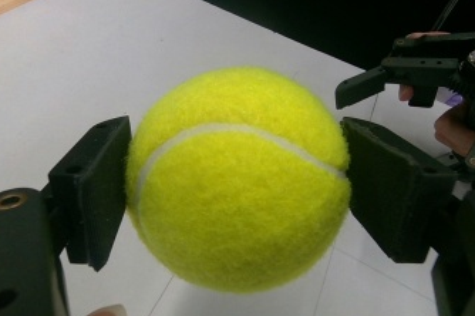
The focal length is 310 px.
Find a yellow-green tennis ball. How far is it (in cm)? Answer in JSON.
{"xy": [238, 188], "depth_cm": 8.1}
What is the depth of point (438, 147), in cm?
32.3
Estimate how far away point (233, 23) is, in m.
0.402
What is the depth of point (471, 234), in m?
0.064
